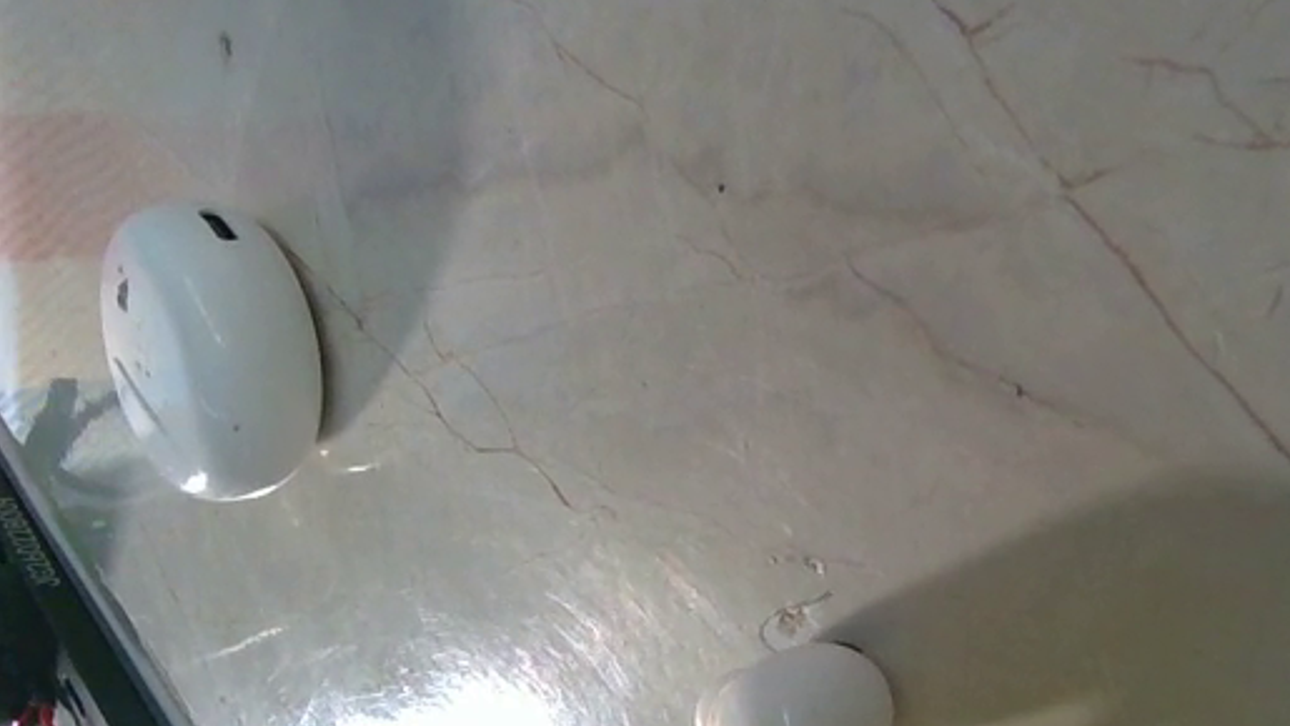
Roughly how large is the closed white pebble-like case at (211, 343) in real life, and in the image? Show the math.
Real span ≈ 4.8 cm
Opposite edges: (176, 204), (250, 497)
Apparent span = √((250 - 176)² + (497 - 204)²) = 302 px
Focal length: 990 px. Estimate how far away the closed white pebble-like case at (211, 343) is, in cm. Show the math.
Depth = focal length · real span / apparent span = 990 · 4.8 / 302 = 15.7 cm
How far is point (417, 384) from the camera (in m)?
0.143
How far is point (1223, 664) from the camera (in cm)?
7.5
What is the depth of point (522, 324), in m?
0.124
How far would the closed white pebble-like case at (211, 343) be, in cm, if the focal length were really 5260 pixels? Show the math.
Depth = focal length · real span / apparent span = 5260 · 4.8 / 302 = 83.6 cm
